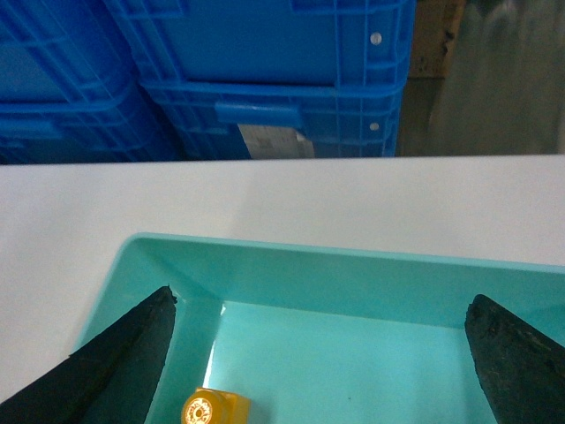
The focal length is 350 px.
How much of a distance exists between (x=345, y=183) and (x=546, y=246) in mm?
184

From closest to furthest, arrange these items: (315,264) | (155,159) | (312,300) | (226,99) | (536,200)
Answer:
(315,264)
(312,300)
(536,200)
(226,99)
(155,159)

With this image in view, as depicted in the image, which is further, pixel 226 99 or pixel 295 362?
pixel 226 99

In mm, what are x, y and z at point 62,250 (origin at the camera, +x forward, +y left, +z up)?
(379, 244, -31)

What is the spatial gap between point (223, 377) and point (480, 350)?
22.4cm

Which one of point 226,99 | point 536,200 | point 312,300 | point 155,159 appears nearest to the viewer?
point 312,300

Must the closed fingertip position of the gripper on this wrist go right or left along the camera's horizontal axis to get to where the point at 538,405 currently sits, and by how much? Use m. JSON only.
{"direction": "right", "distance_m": 0.044}

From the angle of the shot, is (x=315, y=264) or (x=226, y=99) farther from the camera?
(x=226, y=99)

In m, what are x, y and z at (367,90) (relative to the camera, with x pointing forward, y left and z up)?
(0.357, -0.081, 0.134)

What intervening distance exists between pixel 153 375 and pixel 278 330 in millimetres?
205

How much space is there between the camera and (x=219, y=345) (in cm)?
28.6

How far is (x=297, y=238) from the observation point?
13.23 inches

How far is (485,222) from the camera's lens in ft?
1.037

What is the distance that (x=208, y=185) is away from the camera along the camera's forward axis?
39.3cm

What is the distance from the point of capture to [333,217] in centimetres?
34.4

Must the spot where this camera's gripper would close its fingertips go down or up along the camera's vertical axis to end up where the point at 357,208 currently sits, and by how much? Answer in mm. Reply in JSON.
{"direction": "up", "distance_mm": 36}

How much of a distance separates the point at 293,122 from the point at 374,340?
250 millimetres

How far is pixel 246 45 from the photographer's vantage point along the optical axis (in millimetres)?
353

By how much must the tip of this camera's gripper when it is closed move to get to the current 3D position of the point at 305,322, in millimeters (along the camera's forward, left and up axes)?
(184, -5, -59)

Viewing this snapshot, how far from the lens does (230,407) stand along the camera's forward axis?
8.77 inches

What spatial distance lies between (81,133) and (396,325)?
456 mm

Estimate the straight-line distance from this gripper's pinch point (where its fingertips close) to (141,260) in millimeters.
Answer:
181

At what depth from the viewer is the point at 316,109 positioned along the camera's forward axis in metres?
0.392

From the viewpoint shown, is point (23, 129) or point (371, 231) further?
point (23, 129)

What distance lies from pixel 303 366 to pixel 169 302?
200 millimetres

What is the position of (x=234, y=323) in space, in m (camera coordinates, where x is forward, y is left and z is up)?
(0.294, 0.045, -0.085)

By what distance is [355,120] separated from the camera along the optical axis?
0.395m
